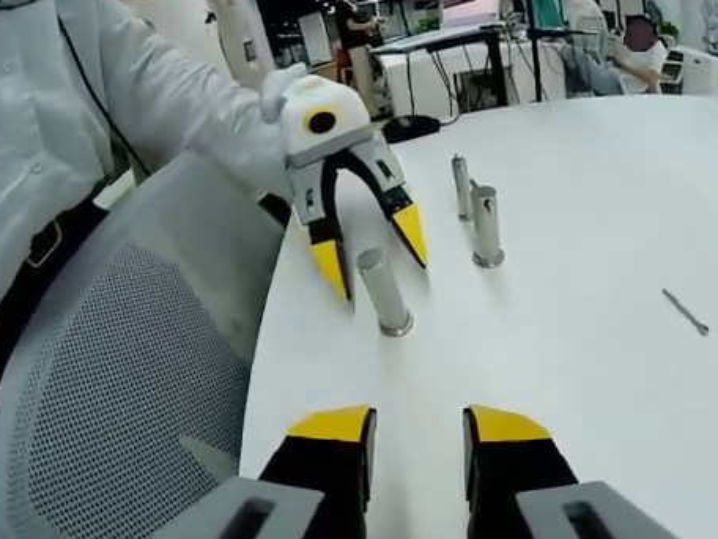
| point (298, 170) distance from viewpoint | 0.284 meters |
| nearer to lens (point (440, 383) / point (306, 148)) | Point (440, 383) |
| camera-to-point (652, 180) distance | 0.267 meters |
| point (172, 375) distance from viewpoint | 0.226 meters |
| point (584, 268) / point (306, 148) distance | 0.248 meters |
